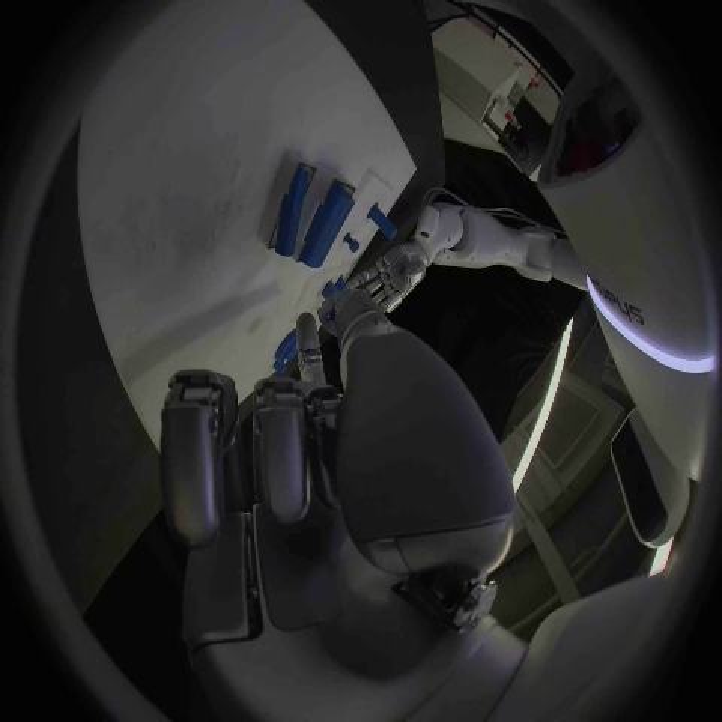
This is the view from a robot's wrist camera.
Q1. Looking at this photo, what's the depth of the spot at (450, 172)? Tell me briefly.
A1. Around 94.7 cm.

Q2. Need to know the nearer one: the spot at (263, 318) or the spot at (257, 227). Answer in a sentence.
A2. The spot at (257, 227) is closer.

Q3. Is the distance from the camera to the spot at (521, 349) smaller than the distance from the camera to the spot at (227, 253)? Reply YES or NO.
A3. NO

Q4. I'm wondering how far the spot at (450, 172) is from the spot at (313, 184). Tell me briefly.
A4. Roughly 130.4 cm.

Q5. Tell me the depth offset from the spot at (313, 184) to the spot at (518, 310). Answer in a sentence.
A5. The spot at (518, 310) sits 90.1 cm further back.

